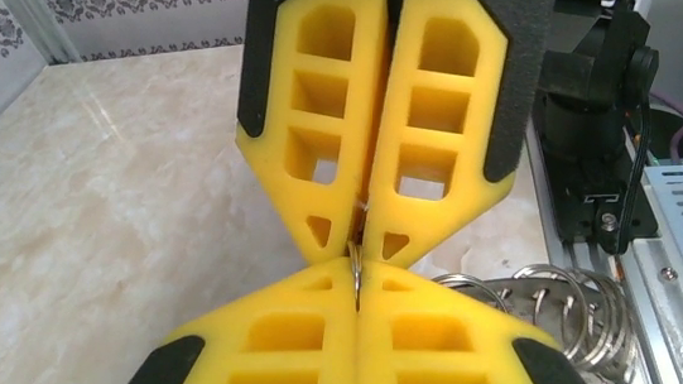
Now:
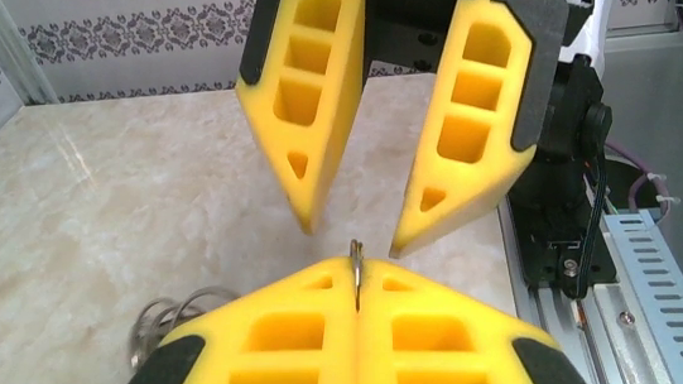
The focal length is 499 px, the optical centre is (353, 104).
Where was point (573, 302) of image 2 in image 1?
[611, 257]
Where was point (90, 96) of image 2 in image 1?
[111, 54]
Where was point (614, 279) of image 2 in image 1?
[655, 234]
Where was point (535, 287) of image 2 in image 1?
[571, 241]
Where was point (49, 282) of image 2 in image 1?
[79, 238]
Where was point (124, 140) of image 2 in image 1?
[146, 97]
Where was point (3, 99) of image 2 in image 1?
[26, 58]
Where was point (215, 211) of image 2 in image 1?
[238, 167]
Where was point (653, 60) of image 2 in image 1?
out of view
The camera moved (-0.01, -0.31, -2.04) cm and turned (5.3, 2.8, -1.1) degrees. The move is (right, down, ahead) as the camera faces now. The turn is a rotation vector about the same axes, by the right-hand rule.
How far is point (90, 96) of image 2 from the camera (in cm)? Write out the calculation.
In image 1: (111, 54)
Lens distortion: small
Without the rotation = (111, 54) rotated by (-5.3, -2.8, 1.1) degrees = (82, 95)
Disparity in x = 82 - 90 = -8 px, too small to triangulate
Depth by eye ≈ 86.9 cm
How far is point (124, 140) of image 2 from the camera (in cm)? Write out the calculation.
In image 1: (146, 97)
Lens distortion: small
Without the rotation = (146, 97) rotated by (-5.3, -2.8, 1.1) degrees = (116, 139)
Disparity in x = 116 - 124 = -8 px, too small to triangulate
Depth by eye ≈ 66.7 cm
